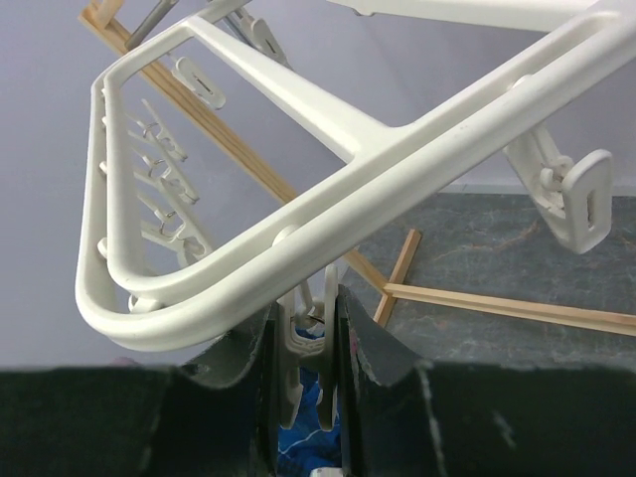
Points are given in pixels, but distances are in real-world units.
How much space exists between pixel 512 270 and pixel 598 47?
0.555 m

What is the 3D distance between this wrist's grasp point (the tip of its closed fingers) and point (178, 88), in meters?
0.373

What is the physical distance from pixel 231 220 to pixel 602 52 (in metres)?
0.684

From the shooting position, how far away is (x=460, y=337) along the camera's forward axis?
1.941 ft

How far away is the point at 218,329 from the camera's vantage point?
93mm

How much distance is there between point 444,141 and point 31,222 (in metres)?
0.628

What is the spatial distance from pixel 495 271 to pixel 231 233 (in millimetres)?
472

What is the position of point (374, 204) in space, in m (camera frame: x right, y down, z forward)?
(0.015, -0.009, 0.102)

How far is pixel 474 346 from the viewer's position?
569 mm

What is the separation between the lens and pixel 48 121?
1.803 feet

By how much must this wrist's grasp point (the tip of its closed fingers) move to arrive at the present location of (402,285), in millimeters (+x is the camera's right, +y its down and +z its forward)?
(150, 59, 514)

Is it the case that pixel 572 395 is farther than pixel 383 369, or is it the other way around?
pixel 383 369

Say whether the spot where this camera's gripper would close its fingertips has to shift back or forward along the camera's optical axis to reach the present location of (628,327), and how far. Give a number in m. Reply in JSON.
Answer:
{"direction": "forward", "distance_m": 0.291}

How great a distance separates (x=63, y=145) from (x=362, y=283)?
56.4 cm

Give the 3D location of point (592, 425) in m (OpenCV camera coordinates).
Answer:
(0.022, 0.015, 0.030)

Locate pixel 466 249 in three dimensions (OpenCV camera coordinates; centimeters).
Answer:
(26.2, 1.9, 67.6)

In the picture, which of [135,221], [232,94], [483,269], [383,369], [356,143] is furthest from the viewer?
[232,94]

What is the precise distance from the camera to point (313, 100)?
0.147m

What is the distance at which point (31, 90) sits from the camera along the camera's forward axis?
0.534 m

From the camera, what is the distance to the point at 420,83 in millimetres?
620

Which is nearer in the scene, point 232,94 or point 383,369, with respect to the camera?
point 383,369

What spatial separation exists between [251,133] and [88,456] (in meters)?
0.762

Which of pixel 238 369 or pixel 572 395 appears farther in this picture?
pixel 238 369

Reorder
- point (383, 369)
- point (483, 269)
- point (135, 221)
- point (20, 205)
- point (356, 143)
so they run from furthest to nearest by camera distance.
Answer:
point (483, 269) → point (20, 205) → point (135, 221) → point (356, 143) → point (383, 369)

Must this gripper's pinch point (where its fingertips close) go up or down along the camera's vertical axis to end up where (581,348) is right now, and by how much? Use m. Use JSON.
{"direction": "down", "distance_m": 0.116}

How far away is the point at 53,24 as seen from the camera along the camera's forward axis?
53.9cm

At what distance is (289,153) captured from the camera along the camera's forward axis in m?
0.809
